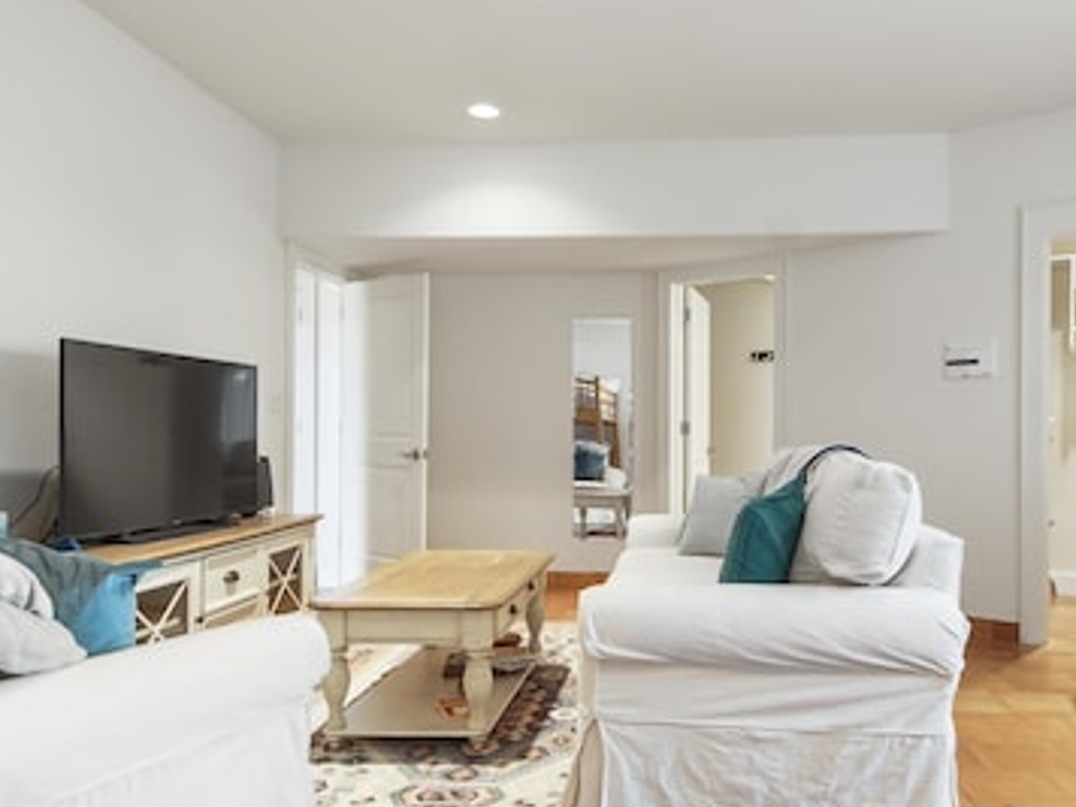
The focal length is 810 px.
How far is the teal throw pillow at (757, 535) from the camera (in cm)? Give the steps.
Edge pixels: (798, 474), (772, 584)
Real size ≈ 31.4 cm
Apparent size = sqrt((798 - 772)^2 + (584 - 474)^2) = 113 px
Distance = focal length * real size / apparent size = 810 * 31.4 / 113 = 225.1 cm
